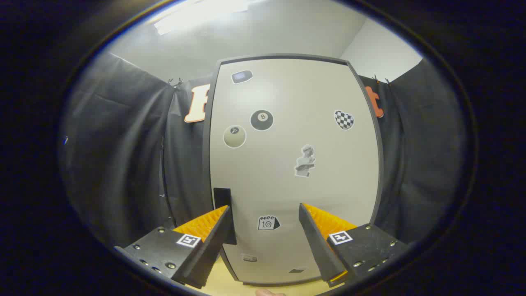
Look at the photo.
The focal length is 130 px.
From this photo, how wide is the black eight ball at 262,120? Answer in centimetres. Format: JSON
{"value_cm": 4.0}
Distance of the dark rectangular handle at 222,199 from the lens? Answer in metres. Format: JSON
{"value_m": 0.213}
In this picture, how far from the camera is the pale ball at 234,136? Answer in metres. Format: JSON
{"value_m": 0.234}
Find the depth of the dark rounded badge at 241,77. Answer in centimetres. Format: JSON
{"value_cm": 25.9}
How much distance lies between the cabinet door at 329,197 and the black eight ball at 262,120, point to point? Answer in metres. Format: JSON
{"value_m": 0.198}
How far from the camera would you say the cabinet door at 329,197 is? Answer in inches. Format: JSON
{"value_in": 8.1}
